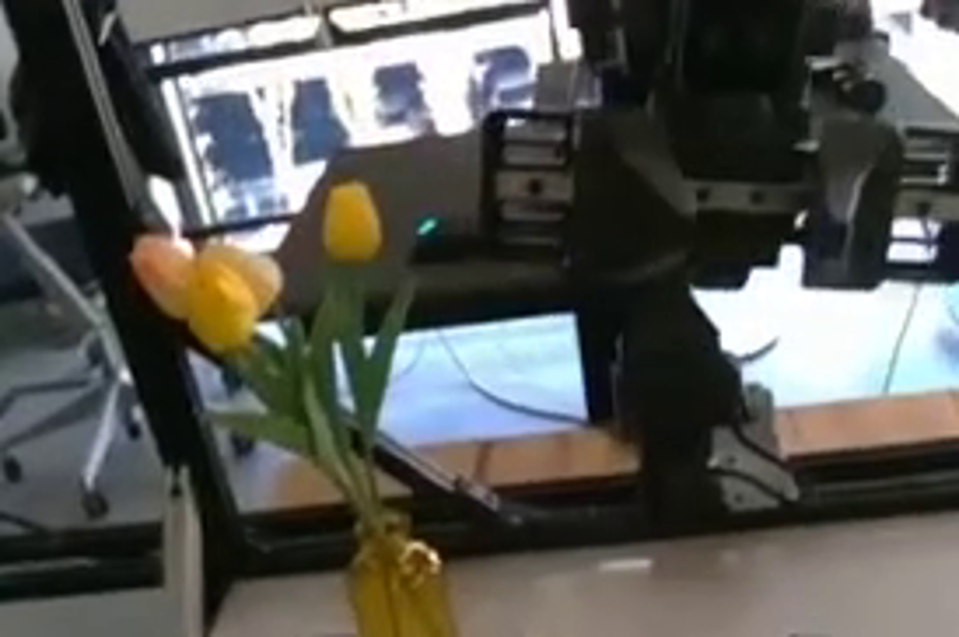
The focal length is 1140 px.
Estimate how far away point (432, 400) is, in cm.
297.9
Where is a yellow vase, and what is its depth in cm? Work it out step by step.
Pixel: (393, 579)
Endpoints: (358, 624), (451, 604)
Apparent span = √((451 - 358)² + (624 - 604)²) = 95 px
Physical span ≈ 5.9 cm
Distance from the camera = focal length · physical span / apparent span = 1140 · 5.9 / 95 = 70.8 cm
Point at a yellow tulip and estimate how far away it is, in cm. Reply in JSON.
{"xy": [348, 211], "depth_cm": 69.6}
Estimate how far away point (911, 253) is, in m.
0.419
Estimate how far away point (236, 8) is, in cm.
318.3
